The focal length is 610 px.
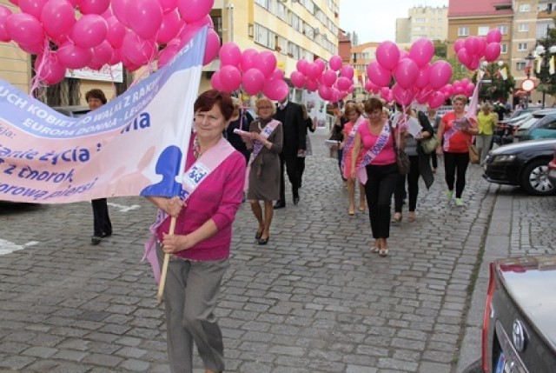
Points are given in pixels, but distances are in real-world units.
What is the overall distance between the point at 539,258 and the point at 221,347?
6.14 ft

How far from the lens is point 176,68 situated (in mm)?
3324

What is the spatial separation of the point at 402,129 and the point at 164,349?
4.75m

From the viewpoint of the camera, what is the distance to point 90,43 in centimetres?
633

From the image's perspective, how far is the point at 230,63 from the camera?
8.66m

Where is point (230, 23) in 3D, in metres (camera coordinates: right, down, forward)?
(-2.86, -9.88, 36.69)

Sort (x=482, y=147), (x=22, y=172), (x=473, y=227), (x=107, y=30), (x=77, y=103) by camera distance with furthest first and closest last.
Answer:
(x=77, y=103) > (x=482, y=147) > (x=473, y=227) > (x=107, y=30) > (x=22, y=172)

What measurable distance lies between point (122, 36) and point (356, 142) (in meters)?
3.04

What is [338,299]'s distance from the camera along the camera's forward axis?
5.52 meters

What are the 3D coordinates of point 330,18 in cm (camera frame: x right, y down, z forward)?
(649, -2070, 7488)

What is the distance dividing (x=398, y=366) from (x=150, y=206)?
265 inches

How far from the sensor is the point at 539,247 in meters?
7.35

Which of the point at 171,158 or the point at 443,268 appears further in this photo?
the point at 443,268

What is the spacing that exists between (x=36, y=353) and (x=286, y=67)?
4811 cm

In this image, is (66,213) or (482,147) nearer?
(66,213)

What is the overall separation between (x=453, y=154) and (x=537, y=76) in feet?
120

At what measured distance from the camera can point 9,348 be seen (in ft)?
14.4

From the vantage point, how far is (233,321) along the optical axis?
4.95 meters

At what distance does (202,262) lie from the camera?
349cm

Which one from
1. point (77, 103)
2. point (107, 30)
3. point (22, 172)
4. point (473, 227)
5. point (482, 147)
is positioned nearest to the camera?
point (22, 172)

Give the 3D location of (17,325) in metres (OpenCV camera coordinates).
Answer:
(-2.07, 1.11, 4.83)

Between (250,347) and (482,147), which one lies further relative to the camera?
(482,147)

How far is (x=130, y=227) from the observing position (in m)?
8.53
